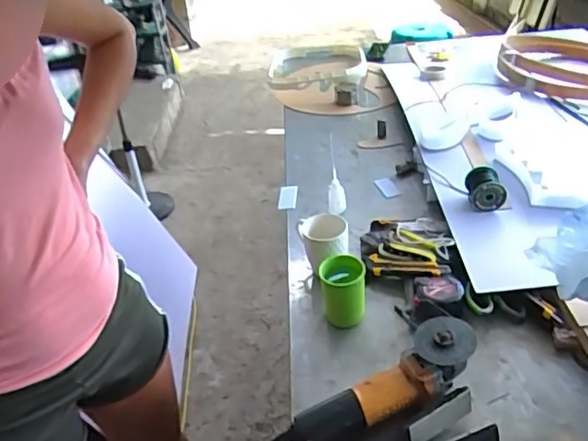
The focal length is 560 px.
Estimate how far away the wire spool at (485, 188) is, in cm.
113.8
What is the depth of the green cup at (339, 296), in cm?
95.1
